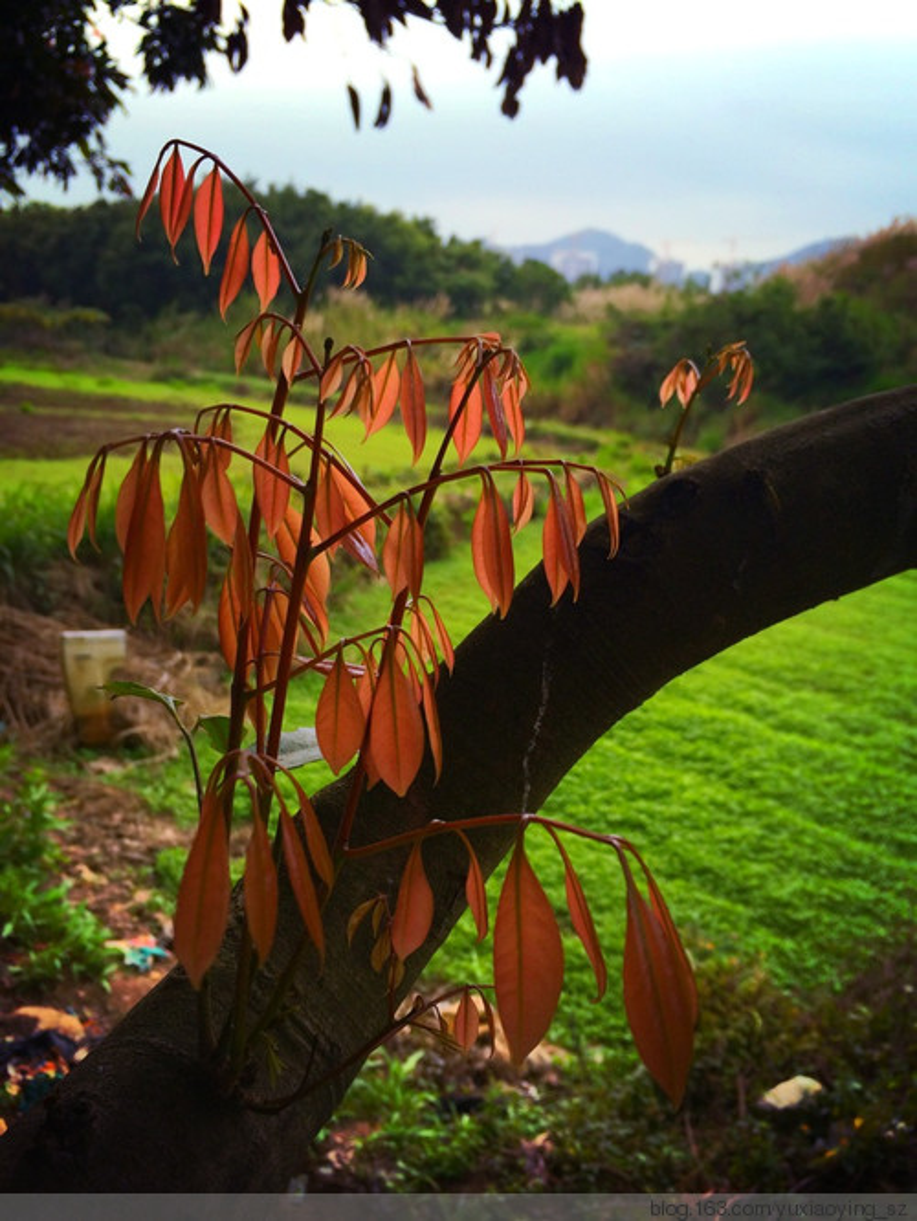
What's the z-distance of the orange leaf at (659, 992) from the camera (millimetres)? A rough figure will do.
about 740 millimetres

From the camera, how far is the leaf cluster at (369, 662) (millimetres)? A rough figure will do.
about 844 millimetres

How far does the spot at (718, 598) lie from the point of view of this shot (millimetres)? A rough figure will do.
about 916 millimetres

What's the depth to the spot at (477, 725) (millimetres)? A rough figure will do.
about 906 millimetres

distance camera the spot at (743, 528)
Use millimetres. A rough figure will do.
about 914 millimetres

